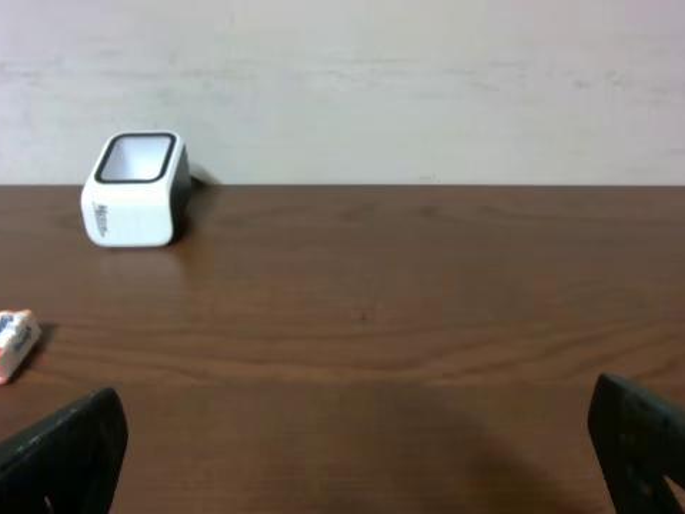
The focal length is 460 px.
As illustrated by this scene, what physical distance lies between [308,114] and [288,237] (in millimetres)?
162

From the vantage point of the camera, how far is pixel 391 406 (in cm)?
30.2

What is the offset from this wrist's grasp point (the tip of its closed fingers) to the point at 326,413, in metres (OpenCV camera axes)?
(-0.011, 0.066, 0.203)

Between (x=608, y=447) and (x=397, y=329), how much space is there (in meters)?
0.28

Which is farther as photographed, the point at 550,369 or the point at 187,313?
the point at 187,313

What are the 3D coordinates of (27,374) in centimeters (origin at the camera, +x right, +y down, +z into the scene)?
(-22.4, 8.4, 32.9)

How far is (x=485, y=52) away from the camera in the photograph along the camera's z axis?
50.9 centimetres

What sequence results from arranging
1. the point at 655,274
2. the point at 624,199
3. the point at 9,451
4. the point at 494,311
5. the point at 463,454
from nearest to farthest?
the point at 9,451, the point at 463,454, the point at 494,311, the point at 655,274, the point at 624,199

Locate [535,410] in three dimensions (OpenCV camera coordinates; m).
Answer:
(0.125, 0.099, 0.298)

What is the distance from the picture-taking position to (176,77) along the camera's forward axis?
53.3 cm

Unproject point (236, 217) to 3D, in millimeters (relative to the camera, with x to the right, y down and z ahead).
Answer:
(-121, -44, 528)

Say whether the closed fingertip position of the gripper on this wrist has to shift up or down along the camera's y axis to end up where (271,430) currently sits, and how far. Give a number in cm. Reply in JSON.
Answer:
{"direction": "down", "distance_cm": 7.3}

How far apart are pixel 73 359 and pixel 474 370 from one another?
0.960 feet

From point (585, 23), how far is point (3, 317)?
0.61 meters

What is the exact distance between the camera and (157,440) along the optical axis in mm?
282

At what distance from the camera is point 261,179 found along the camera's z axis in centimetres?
59.6

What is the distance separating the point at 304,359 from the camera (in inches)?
13.35

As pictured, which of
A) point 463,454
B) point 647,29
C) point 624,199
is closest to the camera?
point 463,454

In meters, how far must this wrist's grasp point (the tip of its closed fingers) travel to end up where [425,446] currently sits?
0.20

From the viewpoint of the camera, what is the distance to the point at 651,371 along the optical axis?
325mm

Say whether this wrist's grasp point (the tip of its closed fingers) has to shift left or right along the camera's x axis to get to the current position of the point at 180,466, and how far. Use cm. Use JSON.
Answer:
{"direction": "left", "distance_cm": 9.4}

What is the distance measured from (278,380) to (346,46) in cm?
37.4

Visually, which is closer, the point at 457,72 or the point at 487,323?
the point at 487,323

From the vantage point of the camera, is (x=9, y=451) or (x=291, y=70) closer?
(x=9, y=451)

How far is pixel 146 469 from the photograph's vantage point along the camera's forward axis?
0.27 m

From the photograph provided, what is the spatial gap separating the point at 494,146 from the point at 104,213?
1.450 ft

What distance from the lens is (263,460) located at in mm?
269
